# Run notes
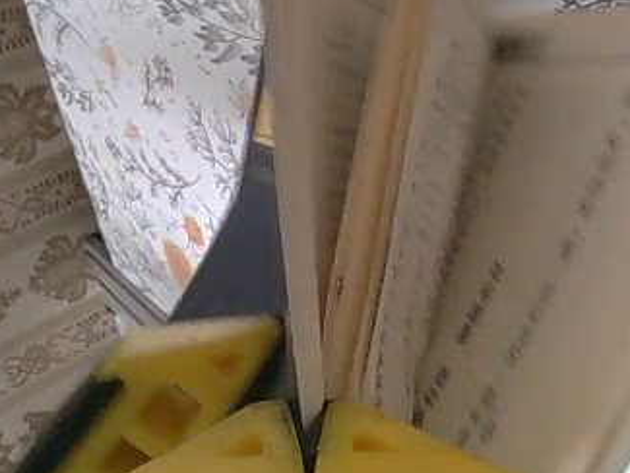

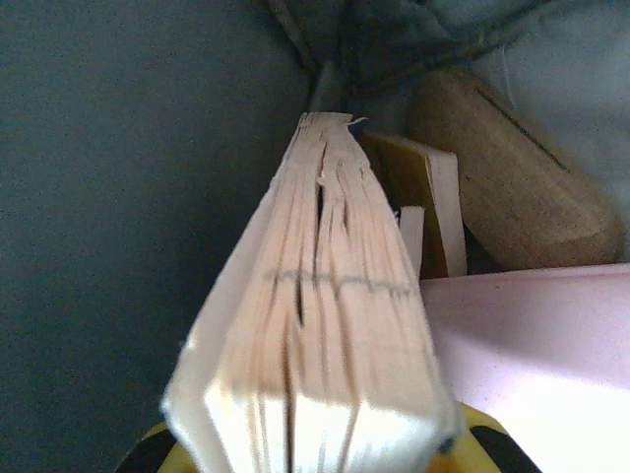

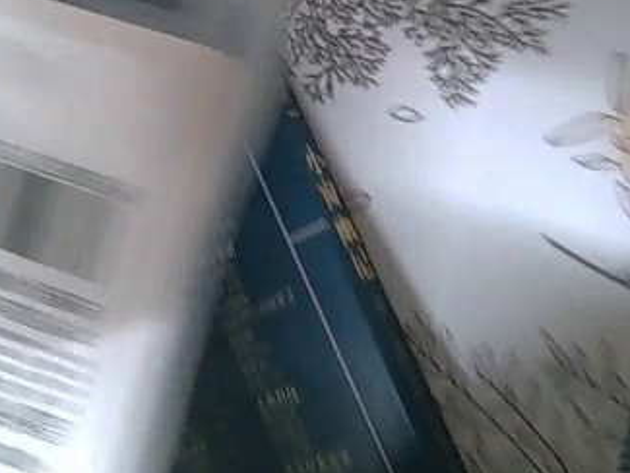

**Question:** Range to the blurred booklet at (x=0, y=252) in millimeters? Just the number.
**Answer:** 107

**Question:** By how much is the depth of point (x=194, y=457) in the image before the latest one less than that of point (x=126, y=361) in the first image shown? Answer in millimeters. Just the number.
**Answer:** 101

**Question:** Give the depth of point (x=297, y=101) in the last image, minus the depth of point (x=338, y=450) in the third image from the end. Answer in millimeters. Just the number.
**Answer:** 64

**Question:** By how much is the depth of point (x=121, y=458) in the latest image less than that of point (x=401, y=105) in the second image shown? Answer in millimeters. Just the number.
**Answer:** 163

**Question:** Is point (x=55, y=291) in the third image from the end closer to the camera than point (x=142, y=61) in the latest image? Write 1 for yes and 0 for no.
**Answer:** 0

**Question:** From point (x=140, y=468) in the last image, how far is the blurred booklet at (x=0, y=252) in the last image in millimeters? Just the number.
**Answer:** 37

